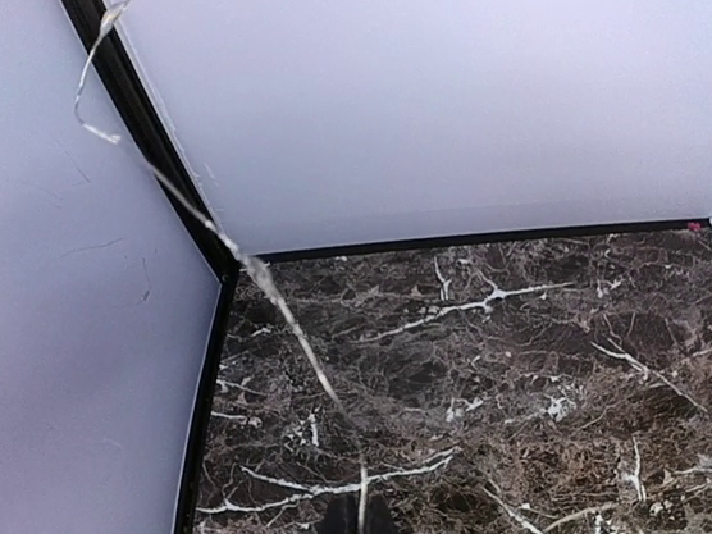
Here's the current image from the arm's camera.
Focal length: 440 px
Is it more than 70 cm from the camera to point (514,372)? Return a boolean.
False
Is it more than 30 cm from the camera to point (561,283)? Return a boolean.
True
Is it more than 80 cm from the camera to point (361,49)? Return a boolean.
False
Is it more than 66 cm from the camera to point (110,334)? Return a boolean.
False
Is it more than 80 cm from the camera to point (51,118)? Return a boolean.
False
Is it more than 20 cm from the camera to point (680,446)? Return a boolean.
True
